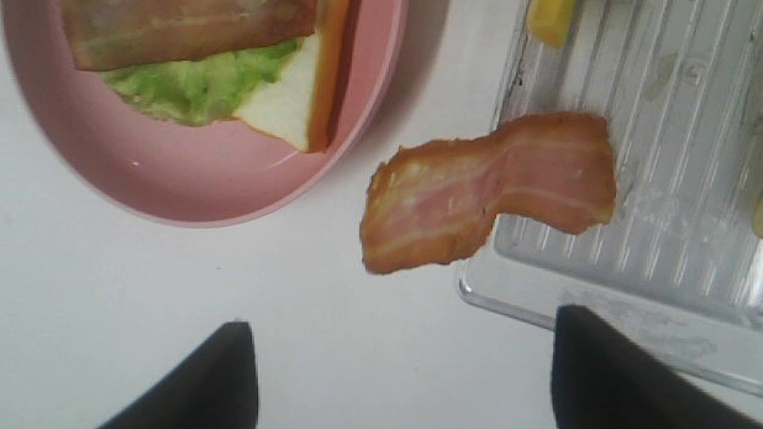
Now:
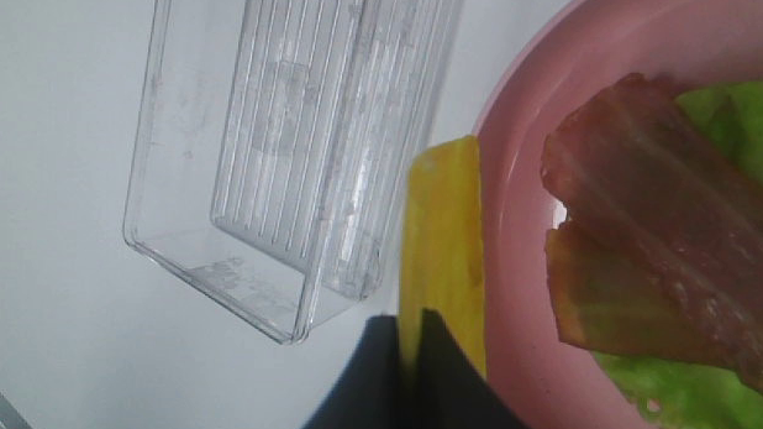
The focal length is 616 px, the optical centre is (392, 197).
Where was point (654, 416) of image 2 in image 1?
[138, 105]
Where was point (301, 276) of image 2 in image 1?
out of view
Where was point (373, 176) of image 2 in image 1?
out of view
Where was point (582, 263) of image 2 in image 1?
[80, 7]
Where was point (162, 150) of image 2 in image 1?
out of view
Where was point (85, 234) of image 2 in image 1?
out of view
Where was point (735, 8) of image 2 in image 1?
out of view
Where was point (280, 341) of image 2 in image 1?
out of view
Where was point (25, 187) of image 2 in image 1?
out of view
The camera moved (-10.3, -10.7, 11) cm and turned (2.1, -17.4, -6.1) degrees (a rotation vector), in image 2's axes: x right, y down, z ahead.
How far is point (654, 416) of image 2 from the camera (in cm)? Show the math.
Match in image 1: (138, 105)
Lens distortion: small
Without the rotation = (138, 105) rotated by (-2.1, 17.4, 6.1) degrees = (347, 119)
Parallax in x = 347 - 654 = -307 px
Pixels from centre = 347 - 392 = -45 px
Depth = (focal length * move right - pixels from centre * move ahead) / parallax = (616 * (-10.3) - (-45) * 11) / (-307) = (-6344.8 - (-495)) / (-307) = -5849.8 / (-307) = 19.1 cm
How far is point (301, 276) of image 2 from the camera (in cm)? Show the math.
Match in image 1: out of view, so can't triangulate
Depth by eye ~ 32.6 cm
